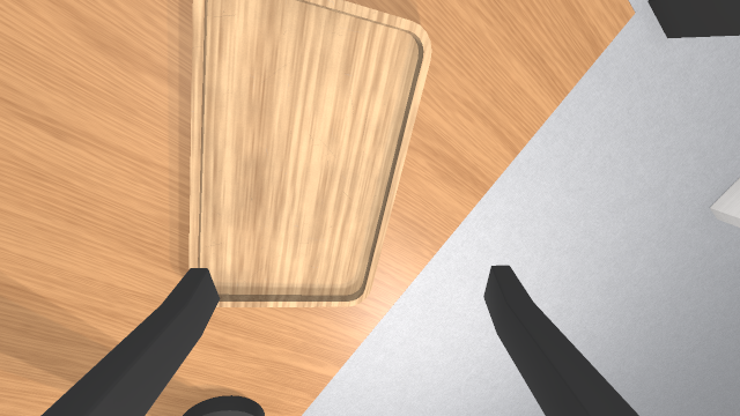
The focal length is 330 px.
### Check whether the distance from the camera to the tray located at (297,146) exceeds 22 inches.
No

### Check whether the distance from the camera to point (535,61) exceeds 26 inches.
No

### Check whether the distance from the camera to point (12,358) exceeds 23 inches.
No

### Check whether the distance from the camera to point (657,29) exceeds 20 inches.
Yes

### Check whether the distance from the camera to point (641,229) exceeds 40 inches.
Yes

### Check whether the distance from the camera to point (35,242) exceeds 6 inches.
Yes

